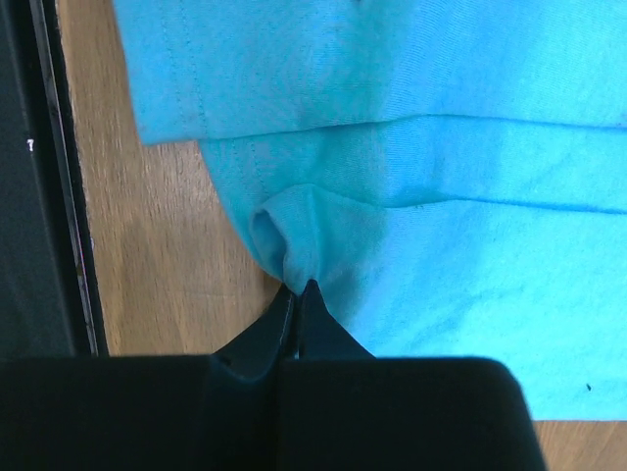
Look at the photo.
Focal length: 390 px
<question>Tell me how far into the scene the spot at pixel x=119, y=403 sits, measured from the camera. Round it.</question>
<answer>0.03 meters</answer>
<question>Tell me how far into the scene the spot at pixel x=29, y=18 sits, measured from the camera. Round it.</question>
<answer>0.11 meters</answer>
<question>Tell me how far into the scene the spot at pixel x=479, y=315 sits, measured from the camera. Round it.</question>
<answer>0.16 meters</answer>
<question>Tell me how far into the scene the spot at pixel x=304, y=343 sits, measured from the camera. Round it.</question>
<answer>0.09 meters</answer>
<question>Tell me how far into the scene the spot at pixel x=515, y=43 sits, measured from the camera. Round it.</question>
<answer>0.12 meters</answer>
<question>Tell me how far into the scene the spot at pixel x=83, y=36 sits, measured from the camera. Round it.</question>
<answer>0.12 meters</answer>
